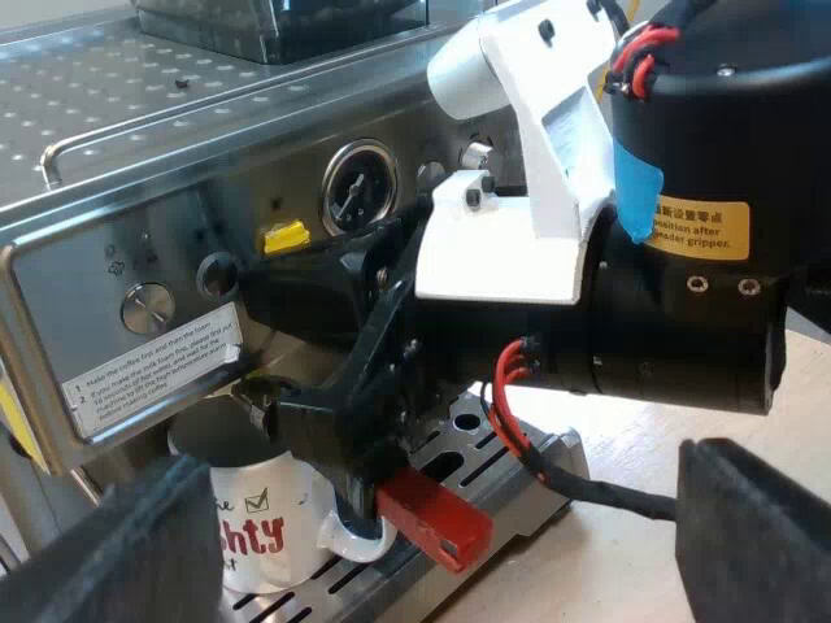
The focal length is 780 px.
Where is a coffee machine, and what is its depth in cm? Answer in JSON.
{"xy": [117, 169], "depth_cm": 26.3}
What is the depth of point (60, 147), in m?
0.25
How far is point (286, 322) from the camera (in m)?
0.30
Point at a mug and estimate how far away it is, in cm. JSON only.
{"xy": [266, 526], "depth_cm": 41.3}
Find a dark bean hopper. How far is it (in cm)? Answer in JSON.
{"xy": [279, 26], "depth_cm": 35.4}
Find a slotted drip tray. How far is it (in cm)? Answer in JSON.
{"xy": [487, 448], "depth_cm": 53.2}
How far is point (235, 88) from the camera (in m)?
0.33
